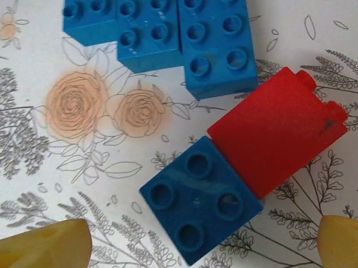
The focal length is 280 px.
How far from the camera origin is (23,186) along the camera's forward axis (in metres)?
0.17

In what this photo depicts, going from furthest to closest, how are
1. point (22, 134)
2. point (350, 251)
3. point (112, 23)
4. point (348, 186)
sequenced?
1. point (22, 134)
2. point (112, 23)
3. point (348, 186)
4. point (350, 251)

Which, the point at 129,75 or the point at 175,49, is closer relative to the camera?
the point at 175,49

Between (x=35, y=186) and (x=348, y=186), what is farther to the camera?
(x=35, y=186)

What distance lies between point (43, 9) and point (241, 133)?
0.16 meters

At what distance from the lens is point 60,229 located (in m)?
0.09

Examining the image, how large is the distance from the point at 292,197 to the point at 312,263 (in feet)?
0.09

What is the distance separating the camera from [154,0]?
0.14 metres

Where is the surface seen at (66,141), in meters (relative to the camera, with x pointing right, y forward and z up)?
(-0.062, 0.162, -0.004)

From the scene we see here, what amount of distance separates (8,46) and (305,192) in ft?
0.65

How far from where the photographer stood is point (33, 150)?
0.17m

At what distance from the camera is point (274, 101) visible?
0.10 m

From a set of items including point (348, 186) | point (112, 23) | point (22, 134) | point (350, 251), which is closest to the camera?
point (350, 251)

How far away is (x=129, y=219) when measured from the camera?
143mm

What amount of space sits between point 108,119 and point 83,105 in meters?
0.02

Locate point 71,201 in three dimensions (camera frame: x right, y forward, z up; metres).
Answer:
(-0.056, 0.155, -0.035)

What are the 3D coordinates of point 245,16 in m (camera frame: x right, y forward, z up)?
(0.029, 0.121, 0.052)

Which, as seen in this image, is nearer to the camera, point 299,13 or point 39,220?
point 299,13

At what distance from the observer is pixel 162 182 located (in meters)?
0.10

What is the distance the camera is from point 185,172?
9.8 centimetres

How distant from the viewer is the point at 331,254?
0.08 metres

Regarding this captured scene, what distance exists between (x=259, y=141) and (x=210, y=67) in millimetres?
41

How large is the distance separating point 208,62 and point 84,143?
8.3cm
